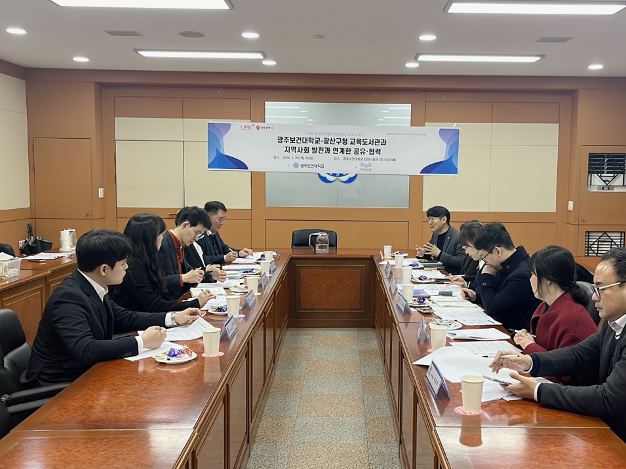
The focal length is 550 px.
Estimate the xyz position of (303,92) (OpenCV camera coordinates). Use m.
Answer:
(-0.12, -1.78, 6.84)

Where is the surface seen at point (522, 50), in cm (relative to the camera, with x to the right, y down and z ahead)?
(201, -177, 517)

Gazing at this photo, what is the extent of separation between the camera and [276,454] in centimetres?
291

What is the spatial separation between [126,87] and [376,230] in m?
3.58

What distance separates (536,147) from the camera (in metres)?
6.84

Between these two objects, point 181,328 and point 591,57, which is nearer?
point 181,328

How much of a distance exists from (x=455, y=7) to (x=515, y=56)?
1.82 meters

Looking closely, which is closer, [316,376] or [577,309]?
[577,309]

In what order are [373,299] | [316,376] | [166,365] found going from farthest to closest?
[373,299] → [316,376] → [166,365]

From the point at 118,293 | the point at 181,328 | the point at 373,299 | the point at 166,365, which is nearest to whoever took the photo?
the point at 166,365

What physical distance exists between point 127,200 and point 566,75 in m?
5.57

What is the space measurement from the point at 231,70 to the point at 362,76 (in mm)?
1559

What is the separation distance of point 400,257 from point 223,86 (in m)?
3.38

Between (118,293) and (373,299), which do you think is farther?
(373,299)

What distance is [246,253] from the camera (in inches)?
215

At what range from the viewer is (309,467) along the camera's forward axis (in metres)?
2.77

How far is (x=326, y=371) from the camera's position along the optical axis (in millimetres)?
4223

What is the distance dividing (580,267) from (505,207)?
12.2ft

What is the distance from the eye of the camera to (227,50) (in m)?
5.47

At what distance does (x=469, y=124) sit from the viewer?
6.82 m

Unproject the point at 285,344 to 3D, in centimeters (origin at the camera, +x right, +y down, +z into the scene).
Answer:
(-24, 98, 491)

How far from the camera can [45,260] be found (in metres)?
4.97

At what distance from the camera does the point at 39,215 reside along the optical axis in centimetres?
683
